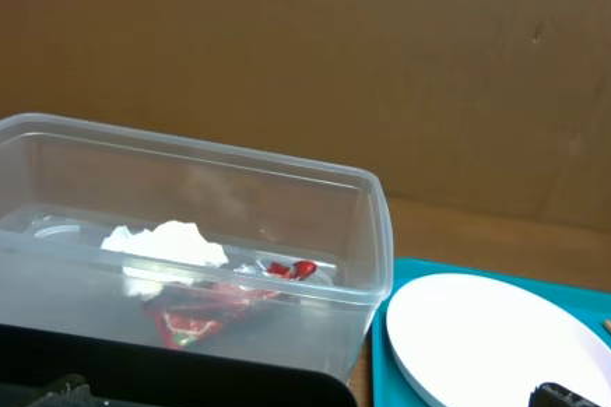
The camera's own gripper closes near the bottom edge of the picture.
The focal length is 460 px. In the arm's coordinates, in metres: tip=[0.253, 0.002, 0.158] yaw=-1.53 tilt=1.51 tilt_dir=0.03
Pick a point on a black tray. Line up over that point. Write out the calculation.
Black tray: at (189, 404)
Spot straight below the gripper: below the image
Gap right in the image ≈ -0.048 m
Gap up in the image ≈ 0.124 m
Image right, in the arm's axes = (cos(yaw), sin(yaw)) = (cos(-1.53), sin(-1.53)) = (0.041, -0.999)
Image up, in the arm's axes = (-sin(yaw), cos(yaw)) = (0.999, 0.041)
Move = gap right × image right + gap up × image up = -0.048 × (0.041, -0.999) + 0.124 × (0.999, 0.041) = (0.122, 0.053) m
Goal = tip + move = (0.253, 0.002) + (0.122, 0.053) = (0.375, 0.055) m
Length of the move = √(0.122² + 0.053²) = 0.133 m
Lined up before moving (within 0.02 m)? 0.133 ≥ 0.02, so no
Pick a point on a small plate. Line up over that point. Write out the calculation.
Small plate: at (487, 341)
Spot straight below the gripper: below the image
Gap right in the image ≈ 0.173 m
Gap up in the image ≈ 0.219 m
Image right, in the arm's axes = (cos(yaw), sin(yaw)) = (cos(-1.53), sin(-1.53)) = (0.041, -0.999)
Image up, in the arm's axes = (-sin(yaw), cos(yaw)) = (0.999, 0.041)
Move = gap right × image right + gap up × image up = 0.173 × (0.041, -0.999) + 0.219 × (0.999, 0.041) = (0.226, -0.164) m
Goal = tip + move = (0.253, 0.002) + (0.226, -0.164) = (0.479, -0.162) m
Length of the move = √(0.226² + (-0.164)²) = 0.279 m
Lined up before moving (within 0.02 m)? 0.279 ≥ 0.02, so no
